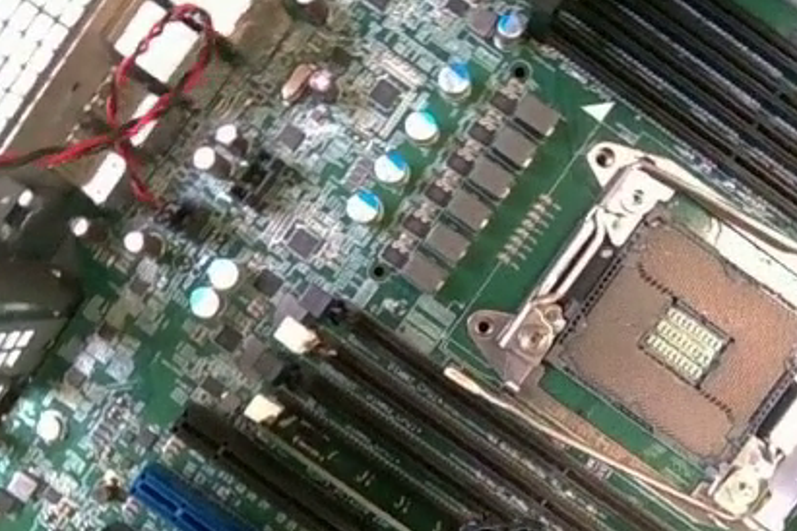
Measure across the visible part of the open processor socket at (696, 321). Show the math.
Physical span ≈ 6.3 cm
Edge pixels: (638, 422), (756, 221)
Span in pixels = √((756 − 638)² + (422 − 221)²) = 233 px
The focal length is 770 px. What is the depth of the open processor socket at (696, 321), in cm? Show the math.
Depth = focal length × physical span / span in pixels = 770 × 6.3 / 233 = 20.8 cm
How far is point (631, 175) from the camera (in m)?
0.205
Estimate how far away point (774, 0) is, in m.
0.204
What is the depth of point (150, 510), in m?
0.214
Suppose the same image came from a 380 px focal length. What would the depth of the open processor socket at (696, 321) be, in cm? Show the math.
Depth = focal length × physical span / span in pixels = 380 × 6.3 / 233 = 10.3 cm
